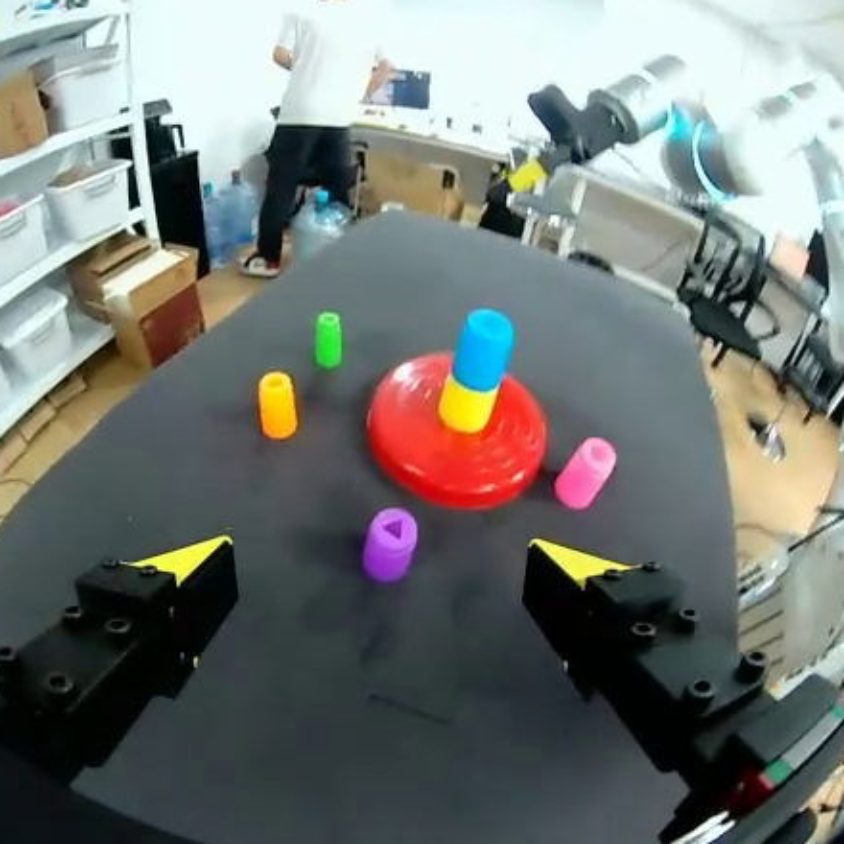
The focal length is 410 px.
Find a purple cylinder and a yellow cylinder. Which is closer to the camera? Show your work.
Purple cylinder: at (394, 530), depth ≈ 26.7 cm
Yellow cylinder: at (467, 409), depth ≈ 35.4 cm
Compare the depths: 26.7 < 35.4
Closer to the camera: purple cylinder
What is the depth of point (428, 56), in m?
1.928
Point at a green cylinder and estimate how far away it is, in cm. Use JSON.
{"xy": [330, 323], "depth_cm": 42.7}
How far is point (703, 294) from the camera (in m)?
1.618
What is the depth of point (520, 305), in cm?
60.7
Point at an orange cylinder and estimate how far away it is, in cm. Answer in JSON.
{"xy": [279, 411], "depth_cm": 35.3}
